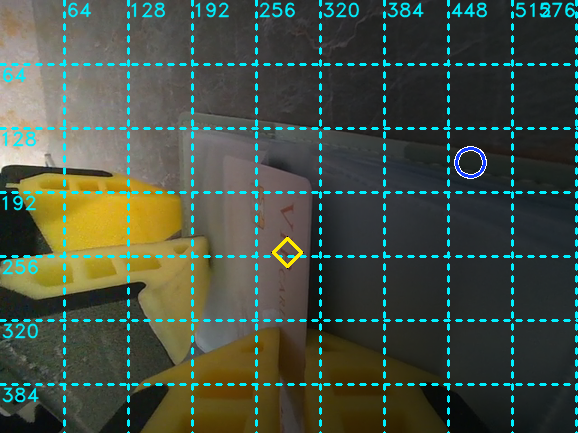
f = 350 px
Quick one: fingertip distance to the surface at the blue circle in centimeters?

6.2

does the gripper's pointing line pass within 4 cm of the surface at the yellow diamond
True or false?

true

